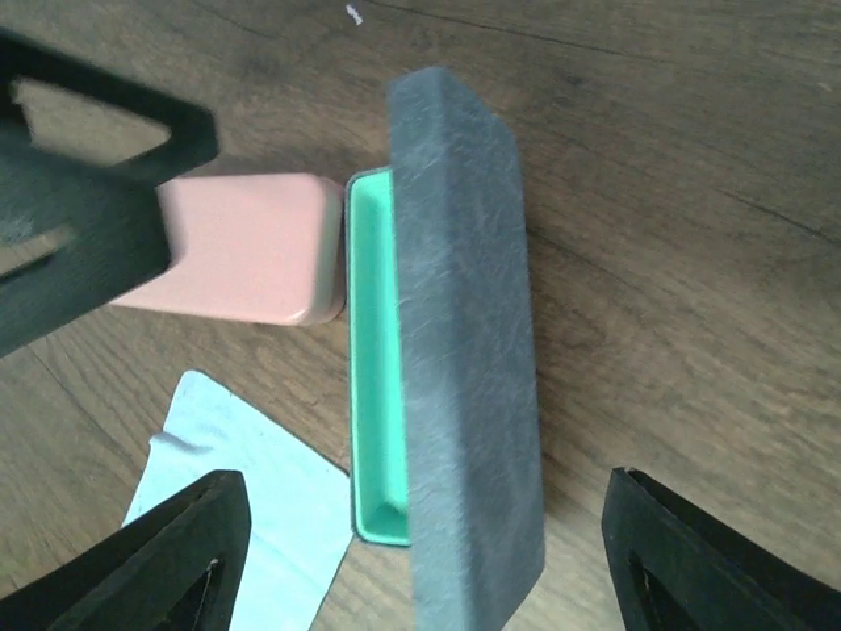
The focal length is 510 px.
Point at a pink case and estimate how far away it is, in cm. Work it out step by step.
Location: (258, 243)
Endpoints: (227, 176), (227, 318)
Apparent size = 318 - 176 = 142 px
True size ≈ 6.8 cm
Distance from the camera = focal length × true size / apparent size = 510 × 6.8 / 142 = 24.4 cm
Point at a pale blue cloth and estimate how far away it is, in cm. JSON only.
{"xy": [298, 493], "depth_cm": 25.1}
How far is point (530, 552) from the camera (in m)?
0.160
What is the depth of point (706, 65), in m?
0.188
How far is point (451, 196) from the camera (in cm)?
13.8
